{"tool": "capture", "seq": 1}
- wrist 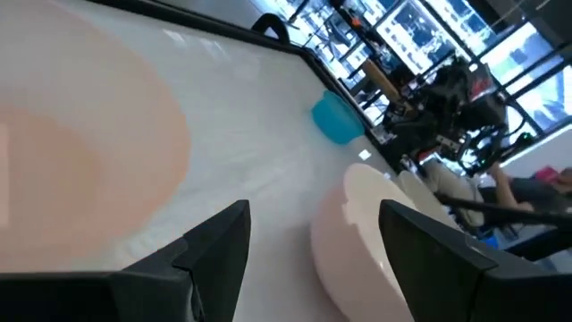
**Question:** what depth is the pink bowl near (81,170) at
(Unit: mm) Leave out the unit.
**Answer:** 192

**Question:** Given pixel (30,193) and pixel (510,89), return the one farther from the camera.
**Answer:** pixel (510,89)

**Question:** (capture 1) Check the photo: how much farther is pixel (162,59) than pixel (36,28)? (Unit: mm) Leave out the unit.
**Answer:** 115

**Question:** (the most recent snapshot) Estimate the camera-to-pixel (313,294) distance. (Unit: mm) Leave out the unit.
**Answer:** 286

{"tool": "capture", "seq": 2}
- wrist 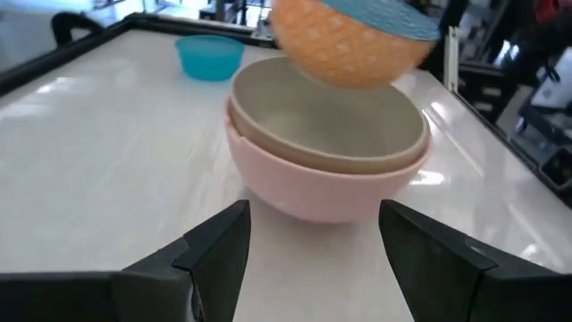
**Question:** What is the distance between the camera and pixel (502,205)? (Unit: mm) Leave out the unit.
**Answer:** 344

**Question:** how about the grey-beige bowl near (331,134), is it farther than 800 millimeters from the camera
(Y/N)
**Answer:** N

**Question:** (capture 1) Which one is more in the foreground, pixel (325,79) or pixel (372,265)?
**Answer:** pixel (372,265)

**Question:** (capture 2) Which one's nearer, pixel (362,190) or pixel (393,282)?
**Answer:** pixel (362,190)

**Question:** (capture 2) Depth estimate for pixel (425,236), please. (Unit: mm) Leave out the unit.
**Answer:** 75

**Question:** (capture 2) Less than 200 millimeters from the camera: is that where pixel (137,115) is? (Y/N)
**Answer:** N

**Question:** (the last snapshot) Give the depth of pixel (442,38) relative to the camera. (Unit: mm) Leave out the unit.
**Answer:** 659

